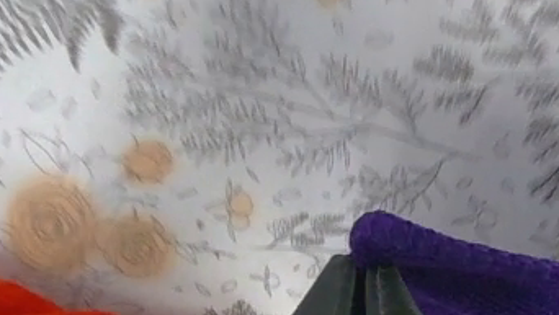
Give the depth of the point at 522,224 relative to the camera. Around 0.285 m
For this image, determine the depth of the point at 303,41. Around 0.299 m
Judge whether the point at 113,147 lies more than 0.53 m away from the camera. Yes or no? No
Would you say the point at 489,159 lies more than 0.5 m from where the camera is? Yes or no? No
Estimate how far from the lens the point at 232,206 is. Around 0.312 m
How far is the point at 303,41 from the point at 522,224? Around 0.120 m
